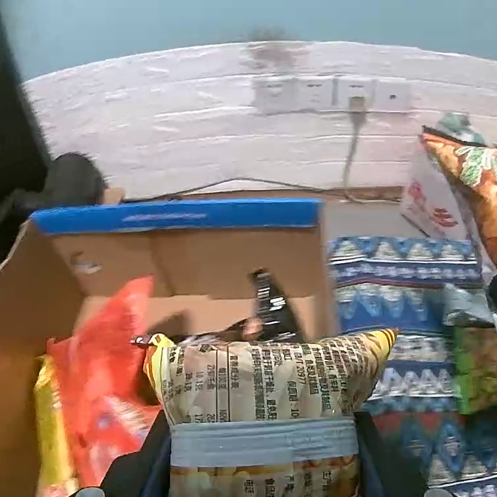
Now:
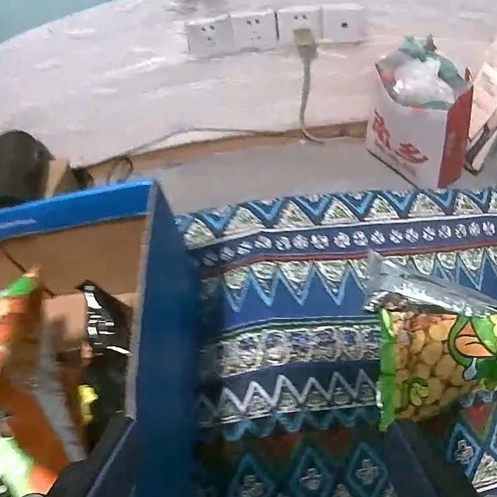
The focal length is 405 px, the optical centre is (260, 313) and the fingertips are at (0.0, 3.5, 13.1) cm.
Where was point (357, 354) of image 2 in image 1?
[439, 358]
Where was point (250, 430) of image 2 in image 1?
[366, 409]
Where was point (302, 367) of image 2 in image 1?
[403, 363]
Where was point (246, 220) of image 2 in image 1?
[349, 250]
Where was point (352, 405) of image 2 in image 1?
[438, 394]
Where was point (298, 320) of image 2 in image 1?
[396, 329]
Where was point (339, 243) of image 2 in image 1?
[420, 275]
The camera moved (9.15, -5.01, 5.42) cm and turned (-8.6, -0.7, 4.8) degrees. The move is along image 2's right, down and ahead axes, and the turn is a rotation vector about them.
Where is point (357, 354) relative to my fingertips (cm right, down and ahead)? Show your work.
Same point in image 1: (439, 358)
Lens distortion: too large to triangulate
Depth by eye ~ 26.3 cm
Right of the camera = (x - centre x) * depth / focal length = (357 - 260) * 26.3 / 405 = 6.3 cm
Down from the camera = (y - centre y) * depth / focal length = (354 - 313) * 26.3 / 405 = 2.7 cm
From the fingertips = (right, down, depth) - fingertips = (6.3, 2.7, 26.3) - (0.0, 3.5, 13.1) = (6.3, -0.8, 13.2) cm
Would the fingertips close on that exact spot? no
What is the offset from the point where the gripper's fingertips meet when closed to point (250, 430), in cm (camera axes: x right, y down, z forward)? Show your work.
Same point in image 1: (366, 409)
Lens distortion: small
With the camera's turn undone = (366, 409) rotated by (8.6, 0.7, -4.8) degrees = (374, 338)
Parallax in x = 374 - 250 = 124 px
Pixels from centre = 374 - 260 = 114 px
Depth = (focal length * move right - pixels from centre * move ahead) / parallax = (405 * 9.15 - 114 * 5.42) / 124 = (3705.75 - 617.88) / 124 = 3087.87 / 124 = 24.9 cm
Right of the camera ~ -0.6 cm
Down from the camera ~ 7.4 cm
From the fingertips = (right, down, depth) - fingertips = (-0.6, 7.4, 24.9) - (0.0, 3.5, 13.1) = (-0.6, 3.9, 11.8) cm
Would the fingertips close on that exact spot? no
